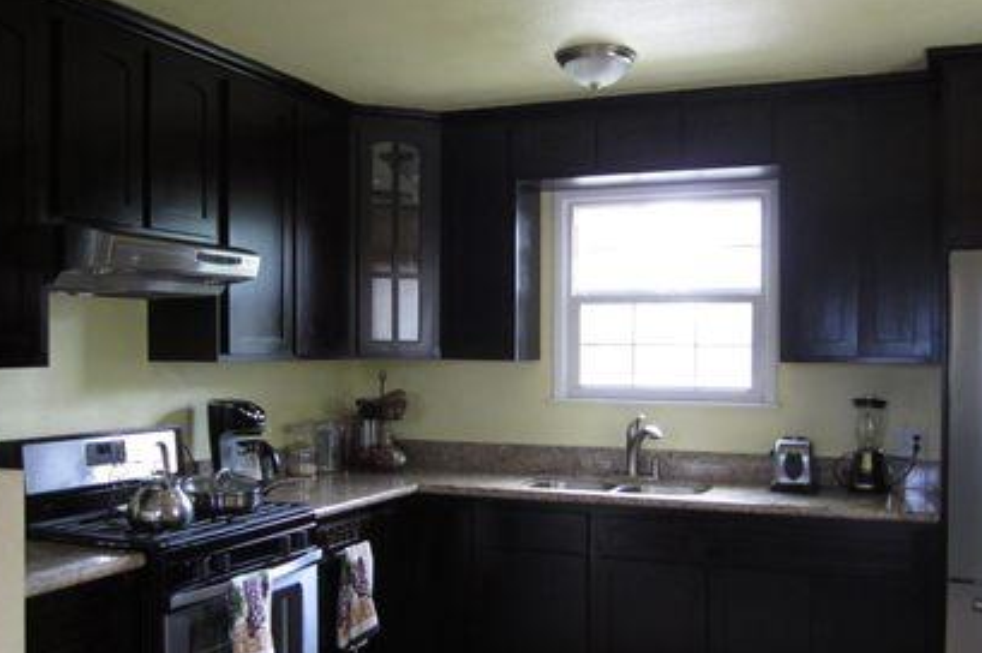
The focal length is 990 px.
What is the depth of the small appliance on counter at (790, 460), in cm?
384.0
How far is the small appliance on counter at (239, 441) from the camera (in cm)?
368.2
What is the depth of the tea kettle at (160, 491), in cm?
281.4
